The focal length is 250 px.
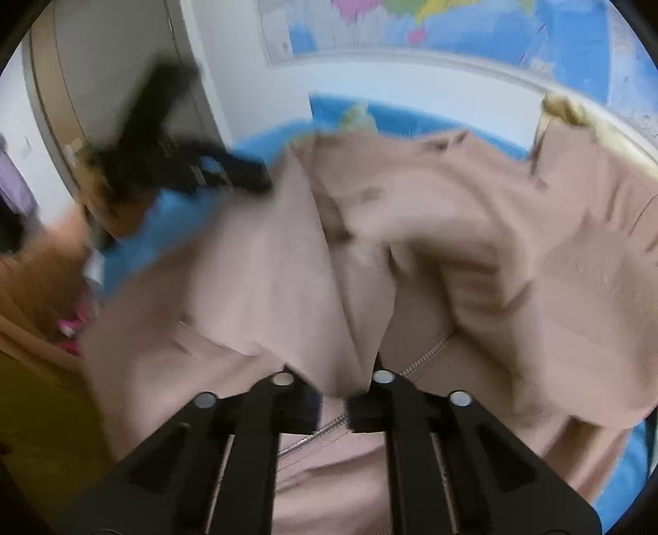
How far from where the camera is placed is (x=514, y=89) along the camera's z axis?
0.621 feet

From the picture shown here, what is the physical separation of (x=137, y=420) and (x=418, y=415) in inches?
7.89

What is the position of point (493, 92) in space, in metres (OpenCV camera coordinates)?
(0.204, -0.225, 0.217)

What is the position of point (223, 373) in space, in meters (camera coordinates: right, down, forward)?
(-0.073, 0.069, 0.150)

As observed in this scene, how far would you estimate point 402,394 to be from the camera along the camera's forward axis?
7.1cm

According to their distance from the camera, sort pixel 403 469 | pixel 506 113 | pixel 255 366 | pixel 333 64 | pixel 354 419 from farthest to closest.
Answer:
pixel 333 64, pixel 506 113, pixel 255 366, pixel 354 419, pixel 403 469

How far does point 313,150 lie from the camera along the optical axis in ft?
0.847

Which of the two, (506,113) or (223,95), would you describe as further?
(223,95)

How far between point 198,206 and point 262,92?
634mm

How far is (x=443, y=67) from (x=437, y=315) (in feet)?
1.090

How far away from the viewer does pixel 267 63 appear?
1.789 feet

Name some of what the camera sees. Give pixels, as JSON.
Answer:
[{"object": "pink jacket", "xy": [513, 268]}]

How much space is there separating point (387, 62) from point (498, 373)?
1.427 feet

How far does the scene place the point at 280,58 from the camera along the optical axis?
49.6 cm

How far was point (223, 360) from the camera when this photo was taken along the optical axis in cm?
15.6

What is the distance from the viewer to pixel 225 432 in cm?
6.1

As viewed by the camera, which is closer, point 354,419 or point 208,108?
point 354,419

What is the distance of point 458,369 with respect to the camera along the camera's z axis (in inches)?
5.62
